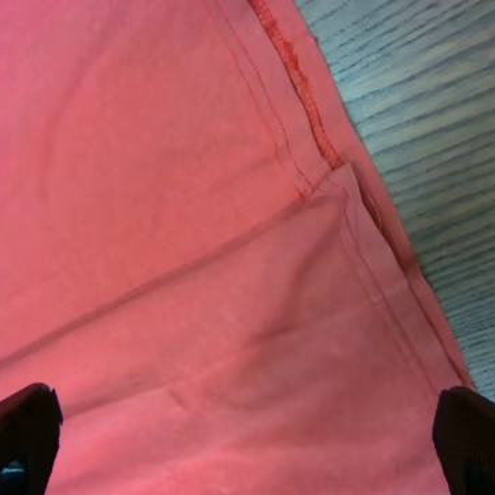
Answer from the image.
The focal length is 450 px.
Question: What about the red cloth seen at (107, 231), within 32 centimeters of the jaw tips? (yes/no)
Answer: yes

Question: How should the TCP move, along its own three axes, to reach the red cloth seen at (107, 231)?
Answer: left: 7.8 centimeters, down: 2.5 centimeters, forward: 15.6 centimeters

